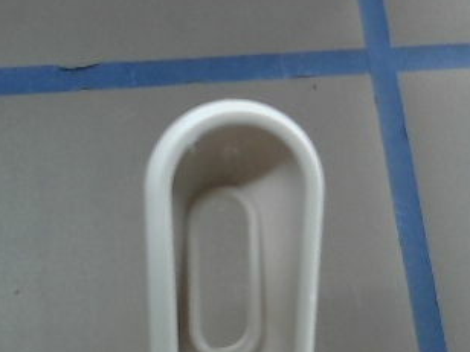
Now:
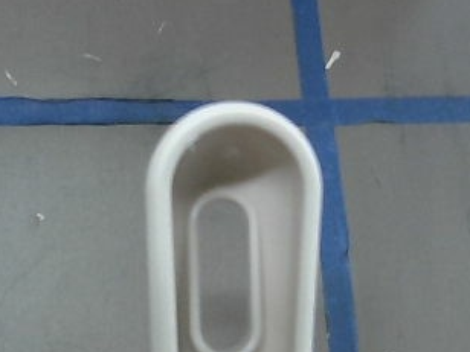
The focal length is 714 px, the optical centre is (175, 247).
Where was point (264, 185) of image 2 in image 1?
moved
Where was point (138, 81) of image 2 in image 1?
out of view
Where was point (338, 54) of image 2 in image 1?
out of view
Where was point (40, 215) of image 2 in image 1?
out of view
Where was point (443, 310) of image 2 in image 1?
out of view
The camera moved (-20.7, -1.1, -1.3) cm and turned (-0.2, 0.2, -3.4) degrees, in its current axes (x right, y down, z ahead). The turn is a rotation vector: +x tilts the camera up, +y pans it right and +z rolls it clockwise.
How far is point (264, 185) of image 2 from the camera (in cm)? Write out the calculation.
In image 1: it moved, so can't triangulate
Depth ≈ 14.4 cm
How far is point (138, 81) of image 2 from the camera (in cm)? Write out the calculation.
In image 1: out of view, so can't triangulate
Depth ≈ 24.2 cm
